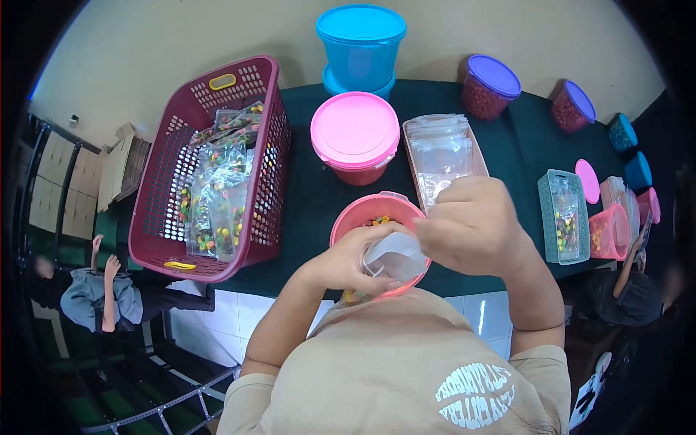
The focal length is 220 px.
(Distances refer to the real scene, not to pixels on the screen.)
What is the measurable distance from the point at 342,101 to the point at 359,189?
303mm

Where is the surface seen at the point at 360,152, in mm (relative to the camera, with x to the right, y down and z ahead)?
(19, -151, 474)

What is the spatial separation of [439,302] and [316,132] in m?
0.469

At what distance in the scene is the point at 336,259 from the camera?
0.258 m

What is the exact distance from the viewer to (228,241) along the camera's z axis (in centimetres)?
52.1

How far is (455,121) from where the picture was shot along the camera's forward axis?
1.910 feet

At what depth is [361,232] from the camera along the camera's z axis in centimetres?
26.0

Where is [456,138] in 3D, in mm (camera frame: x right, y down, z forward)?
(323, -254, 598)

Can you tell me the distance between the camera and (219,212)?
0.540 meters

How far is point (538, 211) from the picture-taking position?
58.9cm

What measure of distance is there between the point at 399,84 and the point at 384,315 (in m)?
0.786

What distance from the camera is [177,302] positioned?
4.110 feet

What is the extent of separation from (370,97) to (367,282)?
444 mm

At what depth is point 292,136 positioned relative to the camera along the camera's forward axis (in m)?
0.692

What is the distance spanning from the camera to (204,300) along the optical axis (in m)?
1.409

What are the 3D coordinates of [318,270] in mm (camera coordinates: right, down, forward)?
(-41, 60, 263)

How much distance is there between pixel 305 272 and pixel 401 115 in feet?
2.190
